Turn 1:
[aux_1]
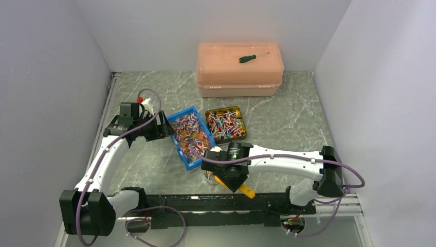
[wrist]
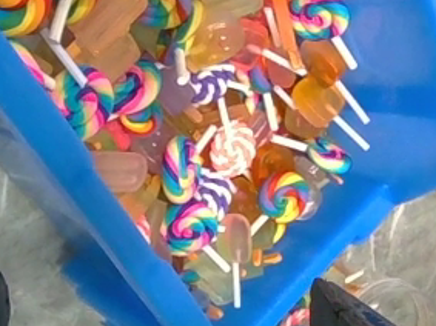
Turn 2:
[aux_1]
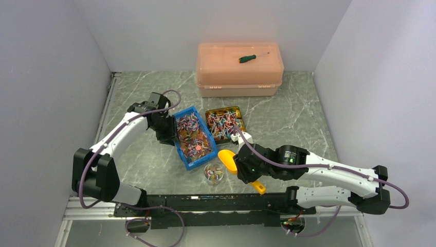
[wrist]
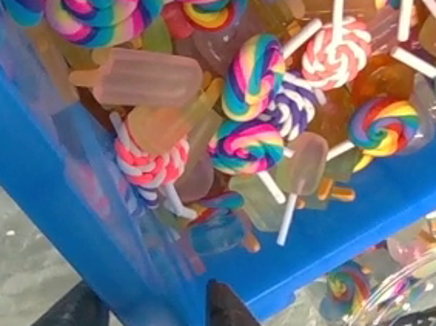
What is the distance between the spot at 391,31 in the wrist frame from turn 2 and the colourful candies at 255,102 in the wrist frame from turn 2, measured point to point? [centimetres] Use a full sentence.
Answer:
The 3D distance between the spot at 391,31 in the wrist frame from turn 2 and the colourful candies at 255,102 in the wrist frame from turn 2 comes to 5.4 centimeters.
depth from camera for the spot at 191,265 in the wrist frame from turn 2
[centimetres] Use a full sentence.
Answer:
The distance from the camera to the spot at 191,265 in the wrist frame from turn 2 is 23.4 centimeters.
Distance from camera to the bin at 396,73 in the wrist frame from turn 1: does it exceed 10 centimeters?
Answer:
yes
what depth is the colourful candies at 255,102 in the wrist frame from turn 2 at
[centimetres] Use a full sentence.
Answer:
From where the picture was taken, the colourful candies at 255,102 in the wrist frame from turn 2 is about 19.9 centimeters away.
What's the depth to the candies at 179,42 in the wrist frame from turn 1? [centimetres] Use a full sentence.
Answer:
From the look of it, the candies at 179,42 in the wrist frame from turn 1 is 23.9 centimeters from the camera.
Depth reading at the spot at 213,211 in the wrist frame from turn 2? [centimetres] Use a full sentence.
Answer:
The distance from the camera to the spot at 213,211 in the wrist frame from turn 2 is 23.0 centimeters.
